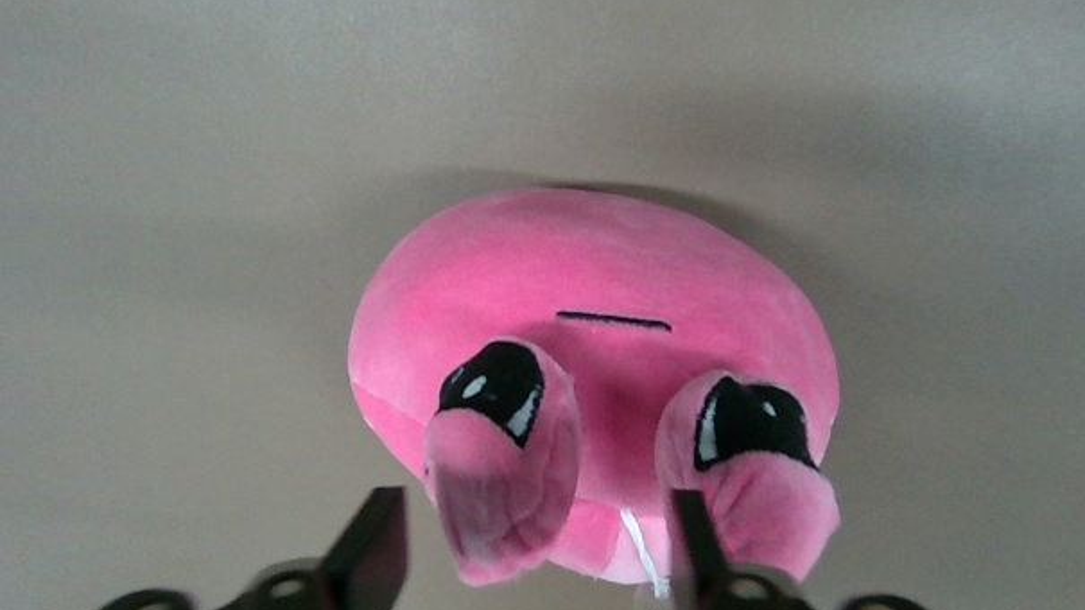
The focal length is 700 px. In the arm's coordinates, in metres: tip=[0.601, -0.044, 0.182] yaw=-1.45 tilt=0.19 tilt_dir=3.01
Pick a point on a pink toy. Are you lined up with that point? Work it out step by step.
Pink toy: pixel (592, 384)
Going straight down, the gripper lands at: (535, 546)
Offset right in the image ≈ 0.013 m
Offset up in the image ≈ 0.024 m
Image right, in the arm's axes = (cos(yaw), sin(yaw)) = (cos(-1.45), sin(-1.45)) = (0.121, -0.993)
Image up, in the arm's axes = (-sin(yaw), cos(yaw)) = (0.993, 0.121)
Move = offset right × image right + offset up × image up = 0.013 × (0.121, -0.993) + 0.024 × (0.993, 0.121) = (0.025, -0.010) m
Goal = tip + move = (0.601, -0.044) + (0.025, -0.010) = (0.626, -0.054) m
Length of the move = √(0.025² + (-0.010)²) = 0.027 m
Lined up (within 0.02 m)? 0.027 ≥ 0.02, so no
